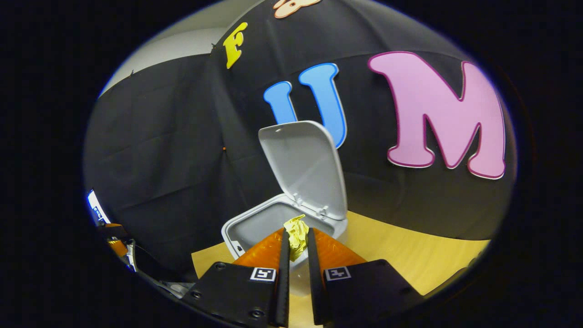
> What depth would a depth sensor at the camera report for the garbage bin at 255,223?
Close to 272 millimetres.
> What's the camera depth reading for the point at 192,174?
That's 874 millimetres.
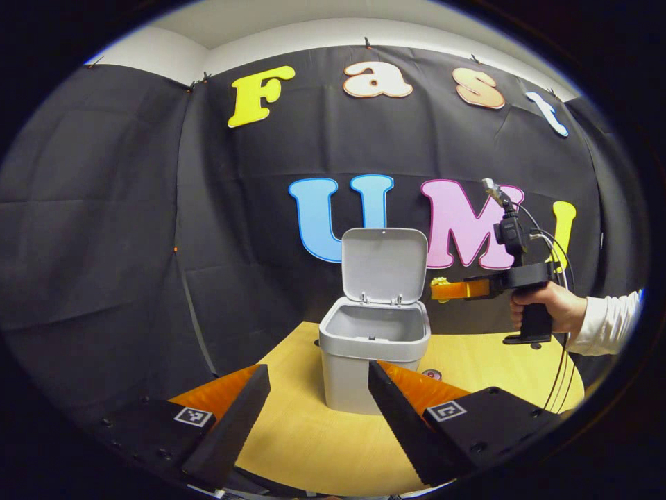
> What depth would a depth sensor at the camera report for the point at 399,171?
Close to 619 millimetres.
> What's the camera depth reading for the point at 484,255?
That's 601 millimetres.
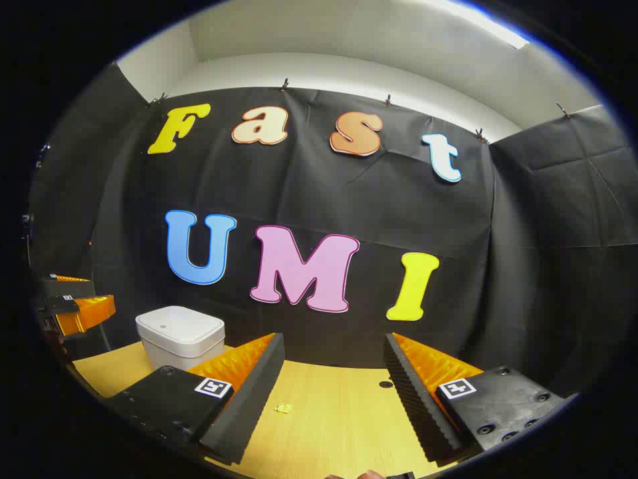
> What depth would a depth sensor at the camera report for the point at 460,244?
Close to 686 millimetres.
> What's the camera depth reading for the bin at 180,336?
That's 353 millimetres.
